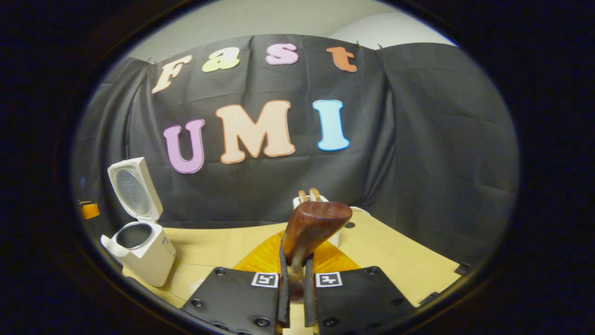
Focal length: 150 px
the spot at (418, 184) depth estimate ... 665 mm
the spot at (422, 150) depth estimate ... 624 mm
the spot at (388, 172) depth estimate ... 789 mm
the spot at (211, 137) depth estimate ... 602 mm
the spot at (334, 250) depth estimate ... 96 mm
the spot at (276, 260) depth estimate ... 83 mm
